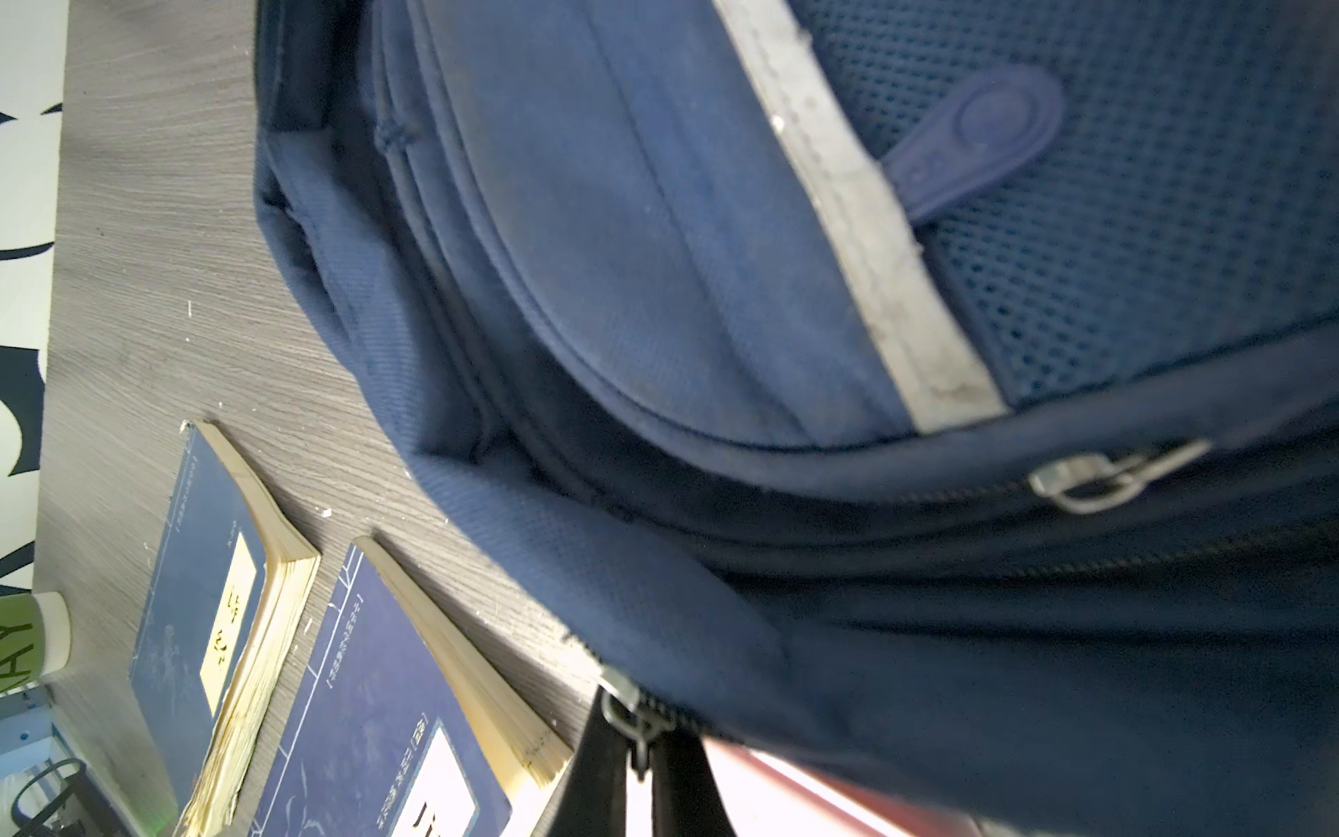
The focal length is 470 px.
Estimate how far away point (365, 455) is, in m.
0.226
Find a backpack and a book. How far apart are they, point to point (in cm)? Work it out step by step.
Backpack: pixel (825, 318), depth ≈ 6.6 cm
Book: pixel (234, 573), depth ≈ 24.6 cm
Offset across the image ≈ 26.0 cm
Depth offset = 24.6 − 6.6 = 18.0 cm
Total distance = √(offset across the image² + depth offset²) = √(26.0² + 18.0²) = 31.6 cm
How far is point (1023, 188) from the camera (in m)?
0.061
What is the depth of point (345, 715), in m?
0.210
